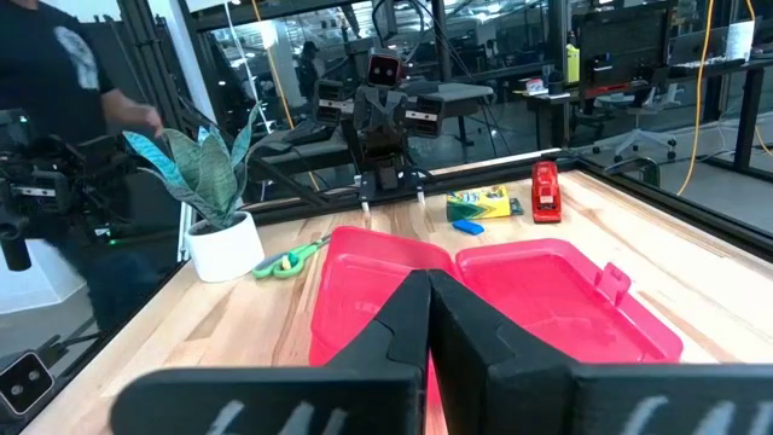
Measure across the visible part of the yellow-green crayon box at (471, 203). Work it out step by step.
Physical size ~ 9.5 cm
Edge pixels: (447, 206), (508, 200)
Apparent size = sqrt((508 - 447)**2 + (206 - 200)**2) = 61 px
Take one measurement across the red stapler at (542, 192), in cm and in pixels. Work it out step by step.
Physical size ~ 4.2 cm
Edge pixels: (531, 193), (560, 191)
Apparent size = sqrt((560 - 531)**2 + (193 - 191)**2) = 29 px
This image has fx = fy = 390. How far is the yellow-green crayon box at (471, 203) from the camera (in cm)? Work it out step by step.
Distance = focal length * physical size / apparent size = 390 * 9.5 / 61 = 60.7 cm
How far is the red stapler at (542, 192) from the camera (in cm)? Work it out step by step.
Distance = focal length * physical size / apparent size = 390 * 4.2 / 29 = 56.5 cm
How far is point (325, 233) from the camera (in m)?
0.67
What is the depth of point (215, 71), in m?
3.53
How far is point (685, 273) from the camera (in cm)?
39.7
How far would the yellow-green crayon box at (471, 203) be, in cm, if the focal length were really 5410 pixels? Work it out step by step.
Distance = focal length * physical size / apparent size = 5410 * 9.5 / 61 = 842.5 cm
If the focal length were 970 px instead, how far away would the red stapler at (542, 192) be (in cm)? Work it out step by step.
Distance = focal length * physical size / apparent size = 970 * 4.2 / 29 = 140.5 cm
